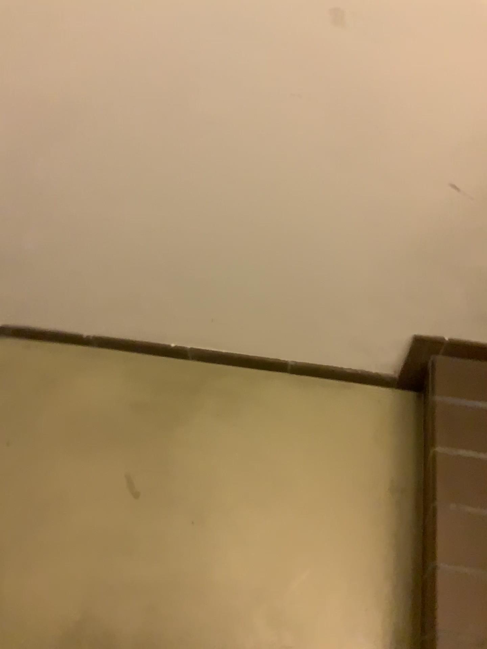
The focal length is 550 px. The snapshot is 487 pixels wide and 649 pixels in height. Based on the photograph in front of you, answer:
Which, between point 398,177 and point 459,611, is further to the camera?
point 459,611

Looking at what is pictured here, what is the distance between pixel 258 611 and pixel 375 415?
496 mm

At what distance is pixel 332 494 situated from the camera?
1198mm

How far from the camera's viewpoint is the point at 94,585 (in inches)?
44.4

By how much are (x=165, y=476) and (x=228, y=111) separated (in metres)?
0.83

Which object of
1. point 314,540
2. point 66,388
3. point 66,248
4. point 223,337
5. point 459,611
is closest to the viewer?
point 459,611

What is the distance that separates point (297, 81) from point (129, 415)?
2.95ft

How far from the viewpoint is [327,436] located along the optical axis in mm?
1272

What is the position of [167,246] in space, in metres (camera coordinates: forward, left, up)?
(1.02, 0.14, 0.14)

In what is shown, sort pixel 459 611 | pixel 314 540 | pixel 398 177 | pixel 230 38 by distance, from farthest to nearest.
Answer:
pixel 314 540
pixel 459 611
pixel 398 177
pixel 230 38

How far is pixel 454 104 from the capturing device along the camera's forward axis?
0.68 m

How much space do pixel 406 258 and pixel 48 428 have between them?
0.92 meters

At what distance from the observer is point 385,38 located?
62 cm

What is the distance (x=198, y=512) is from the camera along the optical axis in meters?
1.19

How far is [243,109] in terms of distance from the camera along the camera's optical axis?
733mm

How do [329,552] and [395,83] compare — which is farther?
[329,552]

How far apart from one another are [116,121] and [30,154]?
7.4 inches

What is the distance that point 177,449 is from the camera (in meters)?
1.27

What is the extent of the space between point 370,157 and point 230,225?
275mm

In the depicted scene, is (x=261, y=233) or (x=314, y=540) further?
(x=314, y=540)

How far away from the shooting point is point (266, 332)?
1.23 metres

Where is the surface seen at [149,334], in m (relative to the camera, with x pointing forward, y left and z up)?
(1.33, 0.23, -0.04)

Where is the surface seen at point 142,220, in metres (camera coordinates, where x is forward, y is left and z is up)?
(0.97, 0.18, 0.17)
